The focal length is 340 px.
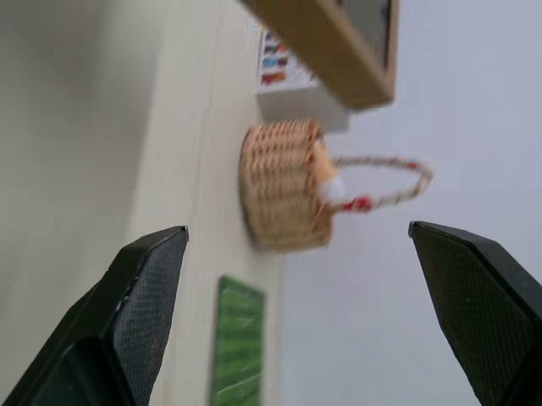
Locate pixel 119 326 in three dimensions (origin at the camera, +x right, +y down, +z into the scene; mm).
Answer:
(-26, 22, 60)

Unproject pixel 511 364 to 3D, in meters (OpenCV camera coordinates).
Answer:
(0.046, 0.031, 0.062)

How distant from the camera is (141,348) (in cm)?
6.8

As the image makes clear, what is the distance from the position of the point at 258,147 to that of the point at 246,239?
0.401 ft

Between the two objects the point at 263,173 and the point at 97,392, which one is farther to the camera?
the point at 263,173

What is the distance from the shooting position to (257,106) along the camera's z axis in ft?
1.75

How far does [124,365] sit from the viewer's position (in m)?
0.06

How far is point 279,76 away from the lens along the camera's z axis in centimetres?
53.0

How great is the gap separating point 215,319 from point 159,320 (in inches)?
10.91

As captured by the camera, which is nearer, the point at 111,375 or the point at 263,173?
the point at 111,375

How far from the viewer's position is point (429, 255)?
93 millimetres

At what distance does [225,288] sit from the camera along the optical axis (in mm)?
367

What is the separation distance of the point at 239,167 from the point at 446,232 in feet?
1.17

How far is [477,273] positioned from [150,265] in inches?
2.78

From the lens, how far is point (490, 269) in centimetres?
6.8

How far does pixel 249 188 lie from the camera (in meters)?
0.43

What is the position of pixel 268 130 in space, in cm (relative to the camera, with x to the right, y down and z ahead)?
(0.3, -9.7, 45.2)

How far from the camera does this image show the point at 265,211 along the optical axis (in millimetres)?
442

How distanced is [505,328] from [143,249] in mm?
76

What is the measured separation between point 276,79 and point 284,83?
0.054 ft
